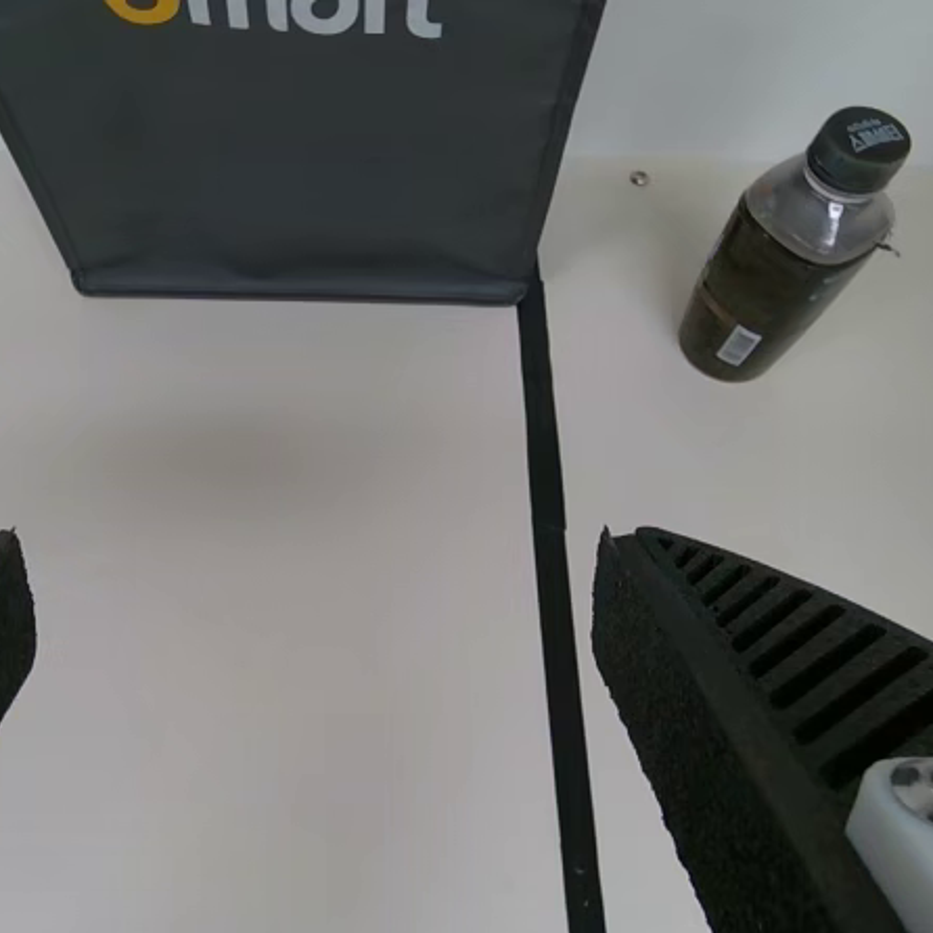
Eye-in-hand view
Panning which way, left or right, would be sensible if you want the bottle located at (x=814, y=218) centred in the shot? right
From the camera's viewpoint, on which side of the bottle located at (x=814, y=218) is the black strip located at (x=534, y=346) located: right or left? left
